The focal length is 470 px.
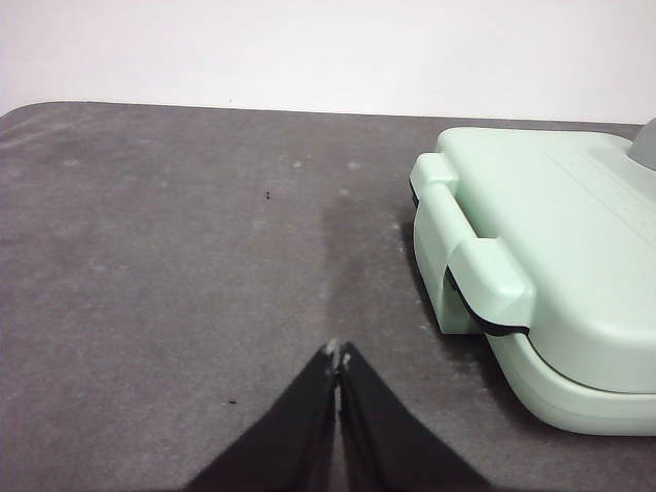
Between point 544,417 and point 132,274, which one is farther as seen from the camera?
point 132,274

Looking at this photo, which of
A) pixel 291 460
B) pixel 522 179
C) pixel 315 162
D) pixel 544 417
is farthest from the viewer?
pixel 315 162

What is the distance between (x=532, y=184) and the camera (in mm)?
298

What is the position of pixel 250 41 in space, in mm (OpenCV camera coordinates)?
(-104, -275, 639)

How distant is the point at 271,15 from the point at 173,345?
0.50 m

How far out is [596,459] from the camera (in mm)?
233

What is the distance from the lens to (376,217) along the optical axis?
43.1cm

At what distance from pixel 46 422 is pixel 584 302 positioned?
0.26m

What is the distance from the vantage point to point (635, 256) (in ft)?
0.75

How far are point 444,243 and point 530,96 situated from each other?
1.765ft

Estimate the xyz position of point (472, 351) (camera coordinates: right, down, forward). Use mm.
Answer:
(90, 65, 292)

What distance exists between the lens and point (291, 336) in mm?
296

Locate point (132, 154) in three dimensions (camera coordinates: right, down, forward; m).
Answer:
(-0.213, -0.100, 0.522)

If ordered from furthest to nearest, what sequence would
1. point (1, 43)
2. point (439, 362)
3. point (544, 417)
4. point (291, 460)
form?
1. point (1, 43)
2. point (439, 362)
3. point (544, 417)
4. point (291, 460)

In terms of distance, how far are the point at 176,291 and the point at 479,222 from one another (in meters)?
0.20

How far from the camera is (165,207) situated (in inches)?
16.73

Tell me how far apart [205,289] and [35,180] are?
0.25 meters

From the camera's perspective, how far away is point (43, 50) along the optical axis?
0.63 meters

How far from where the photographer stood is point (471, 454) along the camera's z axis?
0.765 ft

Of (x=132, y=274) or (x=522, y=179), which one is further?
(x=132, y=274)

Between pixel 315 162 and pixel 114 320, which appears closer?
pixel 114 320

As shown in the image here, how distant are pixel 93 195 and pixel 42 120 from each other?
0.779 feet

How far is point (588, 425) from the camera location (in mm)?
211
